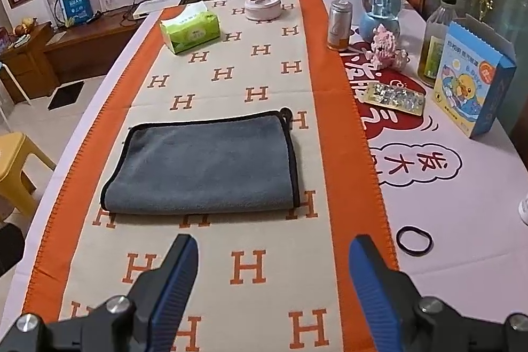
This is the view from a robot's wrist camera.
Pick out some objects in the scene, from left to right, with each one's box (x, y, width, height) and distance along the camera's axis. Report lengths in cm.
1. gray folded towel: [101, 108, 199, 107], 48.9 cm
2. green tissue pack: [159, 2, 61, 52], 75.2 cm
3. silver drink can: [327, 0, 26, 51], 65.7 cm
4. pink figurine: [365, 25, 44, 46], 63.4 cm
5. blue cardboard box: [432, 15, 84, 122], 44.3 cm

